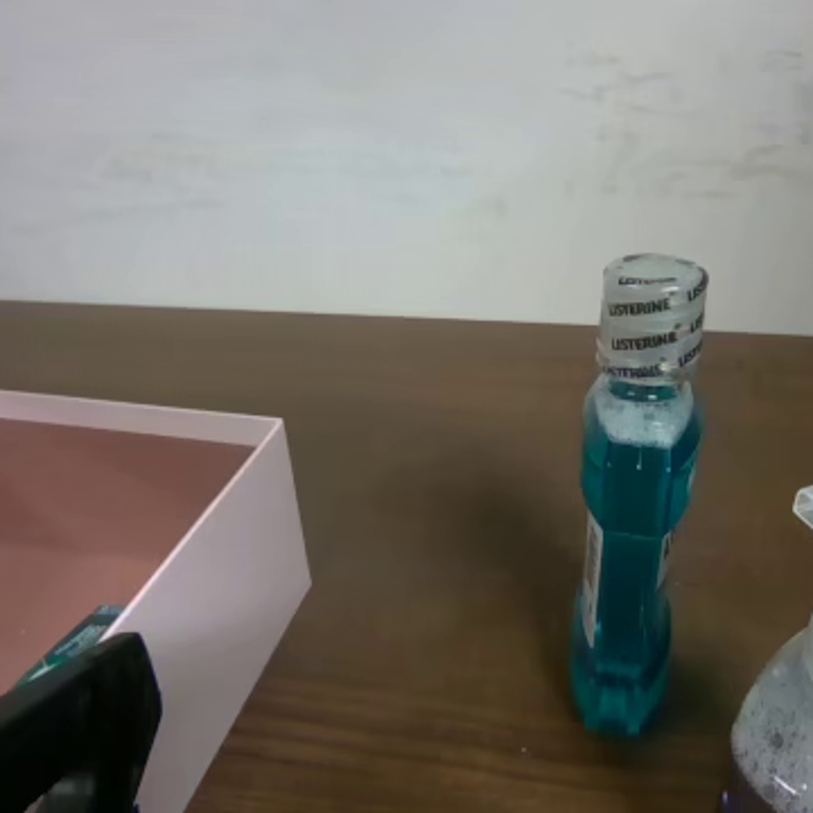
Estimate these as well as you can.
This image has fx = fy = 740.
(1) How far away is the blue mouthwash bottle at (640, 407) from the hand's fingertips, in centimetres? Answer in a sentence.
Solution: The separation between the fingertips and the blue mouthwash bottle measures 13.2 centimeters.
